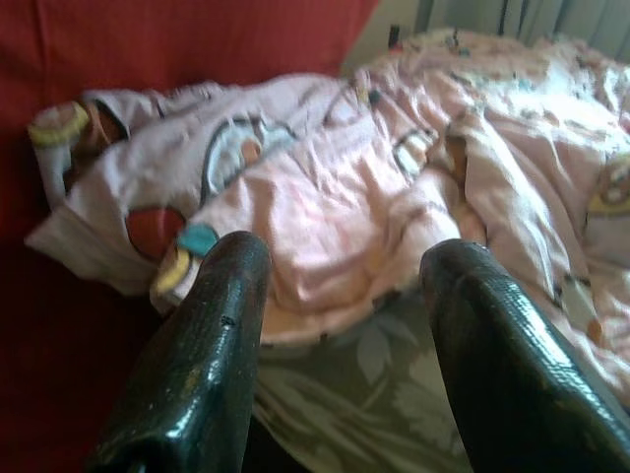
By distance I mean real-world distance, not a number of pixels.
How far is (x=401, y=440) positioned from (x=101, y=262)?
334 mm

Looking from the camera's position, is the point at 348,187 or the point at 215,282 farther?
the point at 348,187

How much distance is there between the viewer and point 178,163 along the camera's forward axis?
0.414m

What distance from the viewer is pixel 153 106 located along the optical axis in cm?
46.0

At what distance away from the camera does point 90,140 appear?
409 mm

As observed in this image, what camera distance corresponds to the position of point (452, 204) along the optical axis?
0.379m

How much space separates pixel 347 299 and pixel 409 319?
6.5 centimetres

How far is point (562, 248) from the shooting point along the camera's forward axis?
13.81 inches

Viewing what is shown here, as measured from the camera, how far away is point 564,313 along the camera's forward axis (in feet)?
1.059

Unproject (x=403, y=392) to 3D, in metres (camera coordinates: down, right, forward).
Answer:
(0.134, 0.078, 0.339)

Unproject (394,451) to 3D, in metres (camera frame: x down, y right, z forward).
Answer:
(0.201, 0.076, 0.367)

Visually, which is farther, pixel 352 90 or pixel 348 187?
pixel 352 90

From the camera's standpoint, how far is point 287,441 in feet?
1.452

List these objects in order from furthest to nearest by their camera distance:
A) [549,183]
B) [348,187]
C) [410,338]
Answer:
[348,187] > [549,183] > [410,338]

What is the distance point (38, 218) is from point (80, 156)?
0.250 feet

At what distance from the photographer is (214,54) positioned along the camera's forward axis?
53.1cm

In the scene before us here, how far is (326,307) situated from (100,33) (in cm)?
34.2

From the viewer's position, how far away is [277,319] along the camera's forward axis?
0.342 metres

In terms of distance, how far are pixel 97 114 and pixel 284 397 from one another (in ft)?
1.165

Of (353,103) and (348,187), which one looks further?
(353,103)

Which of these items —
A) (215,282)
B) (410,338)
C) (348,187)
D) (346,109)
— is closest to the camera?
(215,282)

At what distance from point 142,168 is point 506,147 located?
1.249 feet

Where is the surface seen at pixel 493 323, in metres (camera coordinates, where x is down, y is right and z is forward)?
(0.014, 0.030, 0.065)
